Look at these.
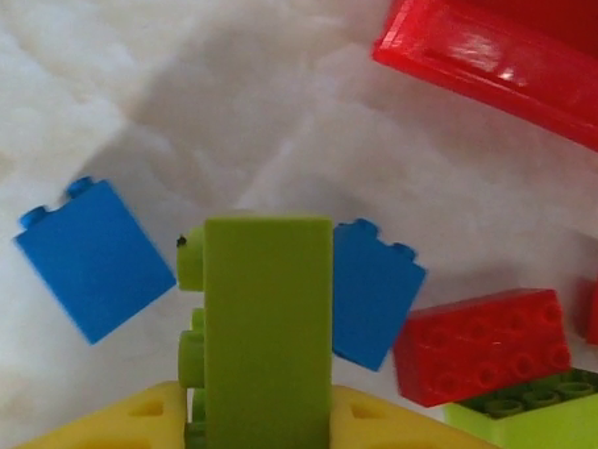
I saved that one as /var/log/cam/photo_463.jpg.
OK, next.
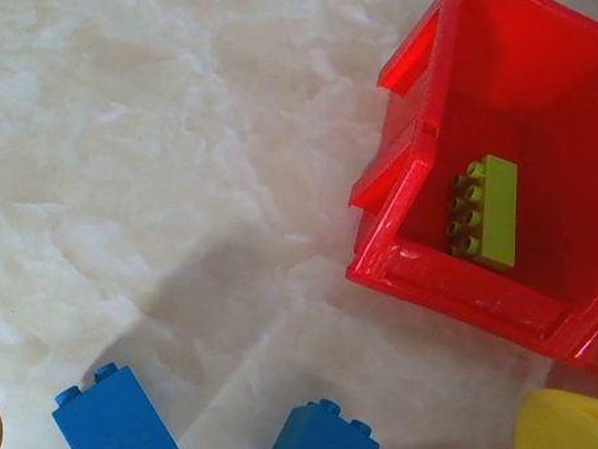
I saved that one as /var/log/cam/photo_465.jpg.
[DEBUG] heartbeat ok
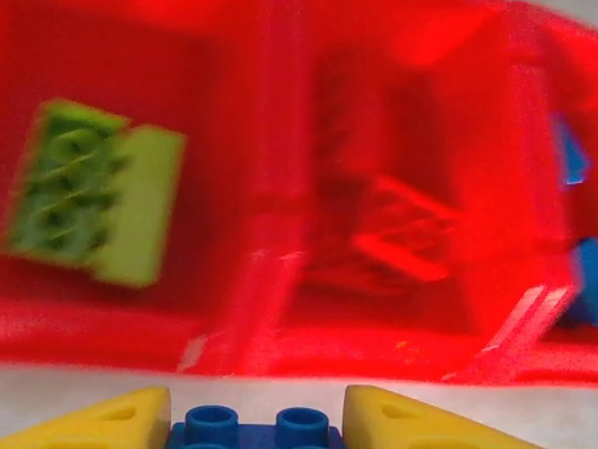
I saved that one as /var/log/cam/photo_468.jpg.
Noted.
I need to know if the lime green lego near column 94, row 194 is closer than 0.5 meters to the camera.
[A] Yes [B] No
A
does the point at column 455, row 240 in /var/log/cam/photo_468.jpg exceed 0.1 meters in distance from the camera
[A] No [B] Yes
B
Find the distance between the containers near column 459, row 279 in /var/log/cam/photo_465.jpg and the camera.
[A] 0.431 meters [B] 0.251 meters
B
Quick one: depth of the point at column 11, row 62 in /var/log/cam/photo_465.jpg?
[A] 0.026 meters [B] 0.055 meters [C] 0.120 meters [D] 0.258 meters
D
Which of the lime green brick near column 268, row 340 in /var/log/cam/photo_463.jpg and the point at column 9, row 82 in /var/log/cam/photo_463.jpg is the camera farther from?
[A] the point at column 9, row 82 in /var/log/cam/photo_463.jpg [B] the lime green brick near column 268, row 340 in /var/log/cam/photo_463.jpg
A
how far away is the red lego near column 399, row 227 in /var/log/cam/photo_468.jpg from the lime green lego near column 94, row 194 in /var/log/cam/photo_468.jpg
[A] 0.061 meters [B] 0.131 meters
B
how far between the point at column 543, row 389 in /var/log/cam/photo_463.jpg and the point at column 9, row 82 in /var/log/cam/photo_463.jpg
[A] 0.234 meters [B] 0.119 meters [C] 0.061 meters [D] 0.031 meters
A
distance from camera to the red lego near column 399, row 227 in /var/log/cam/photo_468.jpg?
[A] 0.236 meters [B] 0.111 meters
A
